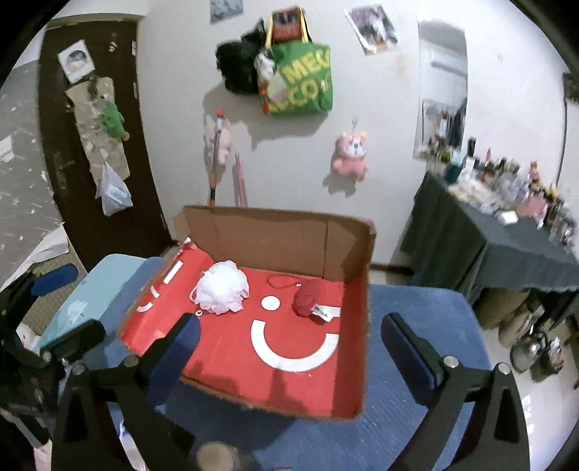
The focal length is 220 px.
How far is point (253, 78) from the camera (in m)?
0.767
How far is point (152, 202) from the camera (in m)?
1.438
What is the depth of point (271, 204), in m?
1.344
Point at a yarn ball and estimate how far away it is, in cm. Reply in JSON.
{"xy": [306, 299], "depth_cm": 34.9}
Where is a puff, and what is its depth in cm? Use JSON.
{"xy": [223, 292], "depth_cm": 33.1}
